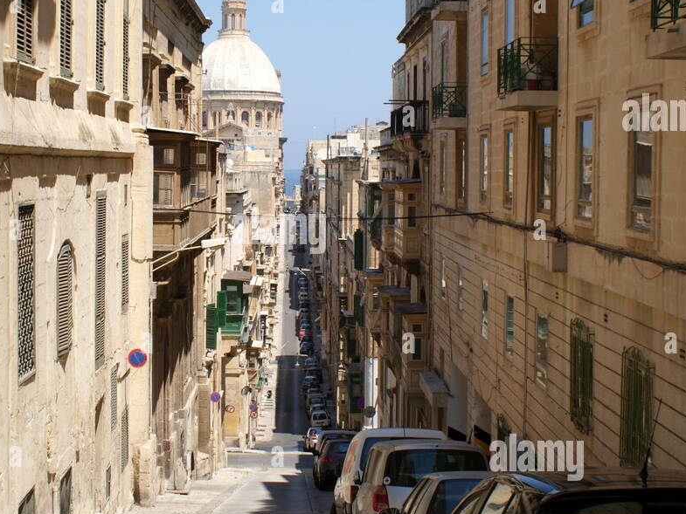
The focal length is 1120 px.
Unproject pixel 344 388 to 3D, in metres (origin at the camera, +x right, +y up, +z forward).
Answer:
(0.09, -7.67, 65.27)

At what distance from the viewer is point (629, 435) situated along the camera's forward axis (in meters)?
12.9

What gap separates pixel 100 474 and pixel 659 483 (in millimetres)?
13444

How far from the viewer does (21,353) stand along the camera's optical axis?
12687 millimetres

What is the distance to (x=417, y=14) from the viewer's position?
3145 centimetres

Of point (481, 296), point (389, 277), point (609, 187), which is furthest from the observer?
point (389, 277)

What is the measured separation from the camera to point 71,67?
15.2 meters

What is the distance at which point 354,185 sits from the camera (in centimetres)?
7273

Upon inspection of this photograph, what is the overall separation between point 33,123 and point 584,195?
7389 millimetres

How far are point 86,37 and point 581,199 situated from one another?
7.44 meters

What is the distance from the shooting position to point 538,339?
17.5m

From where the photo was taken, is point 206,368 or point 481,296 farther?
point 206,368

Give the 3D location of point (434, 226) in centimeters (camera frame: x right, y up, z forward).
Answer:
(245, 82, 3022)

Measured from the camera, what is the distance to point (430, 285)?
31.4 meters

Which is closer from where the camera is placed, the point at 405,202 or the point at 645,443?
the point at 645,443

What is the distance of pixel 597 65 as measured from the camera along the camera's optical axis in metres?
14.6

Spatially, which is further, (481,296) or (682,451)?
(481,296)

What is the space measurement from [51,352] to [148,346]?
7.84m

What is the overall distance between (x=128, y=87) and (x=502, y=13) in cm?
709

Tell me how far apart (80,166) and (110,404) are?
15.7 ft

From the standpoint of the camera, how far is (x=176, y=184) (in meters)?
27.3

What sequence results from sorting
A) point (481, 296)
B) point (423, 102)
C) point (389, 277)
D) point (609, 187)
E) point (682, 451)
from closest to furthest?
point (682, 451) < point (609, 187) < point (481, 296) < point (423, 102) < point (389, 277)

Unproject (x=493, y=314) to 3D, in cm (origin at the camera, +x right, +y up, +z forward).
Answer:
(285, -110, 2150)
